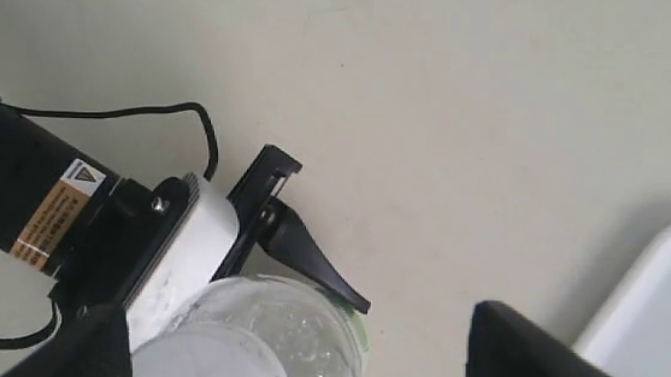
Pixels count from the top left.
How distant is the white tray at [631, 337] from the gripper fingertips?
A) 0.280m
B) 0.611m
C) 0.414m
A
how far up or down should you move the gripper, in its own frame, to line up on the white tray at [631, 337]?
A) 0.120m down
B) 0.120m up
A
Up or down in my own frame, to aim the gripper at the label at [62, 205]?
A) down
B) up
A
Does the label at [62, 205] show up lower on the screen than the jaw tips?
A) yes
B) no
B
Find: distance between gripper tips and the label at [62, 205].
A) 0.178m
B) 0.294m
A
